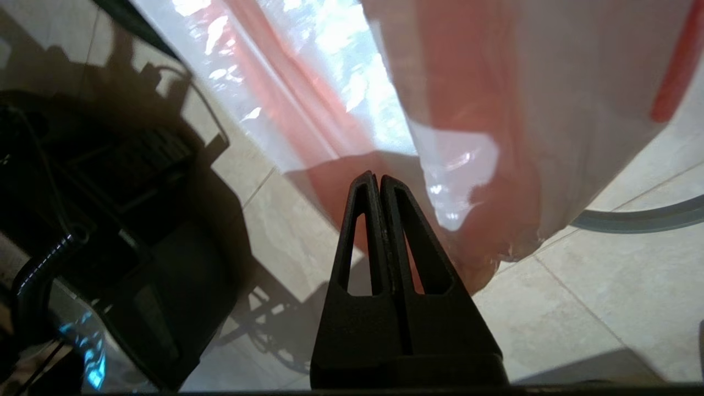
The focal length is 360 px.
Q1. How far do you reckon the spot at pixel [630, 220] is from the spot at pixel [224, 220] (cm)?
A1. Somewhere around 54.4 centimetres.

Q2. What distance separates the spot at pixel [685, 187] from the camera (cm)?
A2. That's 33.8 centimetres.

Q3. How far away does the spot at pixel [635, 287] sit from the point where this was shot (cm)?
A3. Approximately 40.1 centimetres.

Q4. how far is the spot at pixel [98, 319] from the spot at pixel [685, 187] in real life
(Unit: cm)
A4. It's about 57.2 centimetres.

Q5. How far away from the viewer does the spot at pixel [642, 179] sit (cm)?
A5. That's 34.9 centimetres.

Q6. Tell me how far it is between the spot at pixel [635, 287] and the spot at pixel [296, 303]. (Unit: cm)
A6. 48.2 centimetres or so.

